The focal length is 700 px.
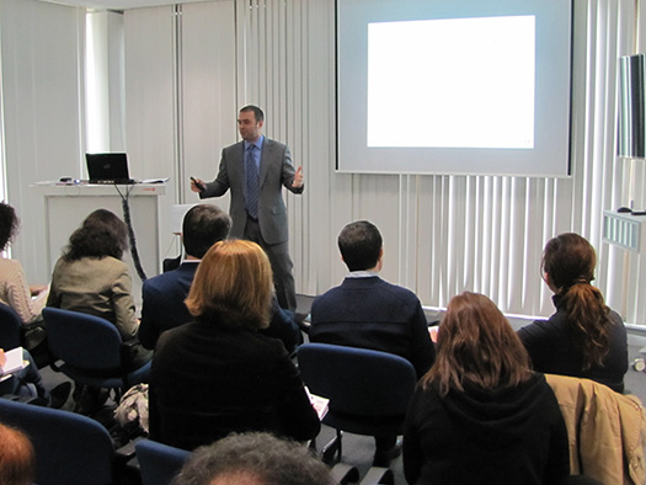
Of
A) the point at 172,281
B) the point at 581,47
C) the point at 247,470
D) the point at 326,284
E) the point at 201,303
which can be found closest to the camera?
the point at 247,470

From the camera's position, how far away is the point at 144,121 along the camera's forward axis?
7.39 m

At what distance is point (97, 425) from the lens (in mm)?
2028

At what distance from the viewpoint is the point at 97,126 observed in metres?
7.65

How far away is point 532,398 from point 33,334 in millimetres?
2676

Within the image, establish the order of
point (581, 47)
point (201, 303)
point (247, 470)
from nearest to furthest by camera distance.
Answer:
point (247, 470) → point (201, 303) → point (581, 47)

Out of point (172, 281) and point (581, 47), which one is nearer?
point (172, 281)

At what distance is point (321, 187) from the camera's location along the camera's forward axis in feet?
22.0

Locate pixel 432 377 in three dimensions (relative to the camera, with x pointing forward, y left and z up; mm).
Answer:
(1922, -296, -365)

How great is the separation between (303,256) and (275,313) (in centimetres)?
402

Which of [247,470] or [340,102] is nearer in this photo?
[247,470]

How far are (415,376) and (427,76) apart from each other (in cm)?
400

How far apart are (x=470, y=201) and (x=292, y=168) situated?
169 centimetres

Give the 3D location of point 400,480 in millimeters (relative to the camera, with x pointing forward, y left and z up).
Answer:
(3221, -350, -1077)

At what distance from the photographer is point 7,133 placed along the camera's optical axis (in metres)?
6.56

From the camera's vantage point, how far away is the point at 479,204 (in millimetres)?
6138

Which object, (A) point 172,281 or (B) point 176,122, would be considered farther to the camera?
(B) point 176,122

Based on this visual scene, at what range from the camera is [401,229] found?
21.3 feet

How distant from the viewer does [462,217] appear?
623cm

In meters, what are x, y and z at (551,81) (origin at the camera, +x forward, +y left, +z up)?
(5.66, -1.84, 1.29)

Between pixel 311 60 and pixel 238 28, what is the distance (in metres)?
0.88

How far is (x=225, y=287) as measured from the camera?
2.11 metres

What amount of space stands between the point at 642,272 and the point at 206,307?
4630 mm
